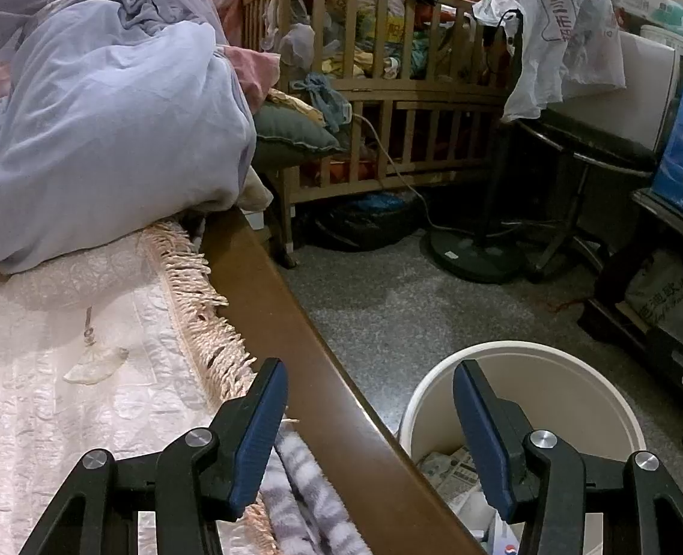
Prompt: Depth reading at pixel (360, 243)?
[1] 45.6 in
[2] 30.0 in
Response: [1] 45.6 in

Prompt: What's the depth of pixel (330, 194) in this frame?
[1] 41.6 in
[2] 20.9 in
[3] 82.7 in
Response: [1] 41.6 in

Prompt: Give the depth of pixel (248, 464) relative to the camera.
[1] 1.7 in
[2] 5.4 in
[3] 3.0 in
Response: [3] 3.0 in

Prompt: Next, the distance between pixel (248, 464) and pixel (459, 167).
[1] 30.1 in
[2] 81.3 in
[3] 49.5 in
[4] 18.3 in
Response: [3] 49.5 in

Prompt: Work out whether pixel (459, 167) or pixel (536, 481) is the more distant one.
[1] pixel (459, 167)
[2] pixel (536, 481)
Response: [1] pixel (459, 167)

